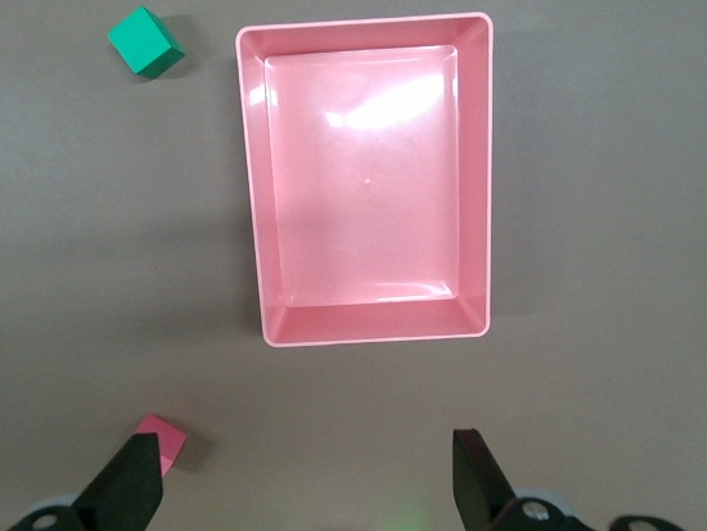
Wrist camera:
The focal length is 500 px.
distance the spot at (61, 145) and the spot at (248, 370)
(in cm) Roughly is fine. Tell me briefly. The distance is about 36 cm.
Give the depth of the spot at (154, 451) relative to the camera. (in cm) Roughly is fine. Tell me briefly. Close to 15 cm.
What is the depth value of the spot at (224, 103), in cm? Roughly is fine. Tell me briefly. The camera is 56 cm from the spot at (224, 103).
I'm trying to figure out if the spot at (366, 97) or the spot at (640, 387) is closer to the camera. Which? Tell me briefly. The spot at (366, 97), by the look of it.
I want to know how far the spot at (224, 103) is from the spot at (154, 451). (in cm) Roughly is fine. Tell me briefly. Estimated: 49 cm.
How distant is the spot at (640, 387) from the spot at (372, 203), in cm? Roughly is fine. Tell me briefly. Roughly 43 cm in a straight line.
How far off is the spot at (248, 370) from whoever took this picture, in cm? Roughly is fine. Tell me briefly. The camera is 65 cm from the spot at (248, 370).
